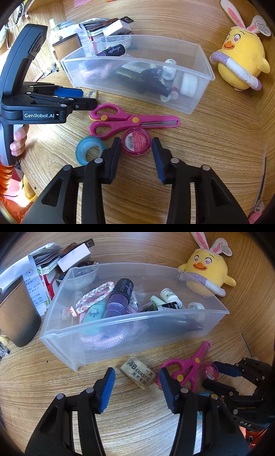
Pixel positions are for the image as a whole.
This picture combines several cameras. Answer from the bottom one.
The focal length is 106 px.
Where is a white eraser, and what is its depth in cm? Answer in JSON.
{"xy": [138, 375], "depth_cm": 12.3}
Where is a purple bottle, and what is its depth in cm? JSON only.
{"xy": [118, 299], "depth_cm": 10.6}
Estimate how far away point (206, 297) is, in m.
0.169
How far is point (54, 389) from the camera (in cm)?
9.8
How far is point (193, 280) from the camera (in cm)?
18.4
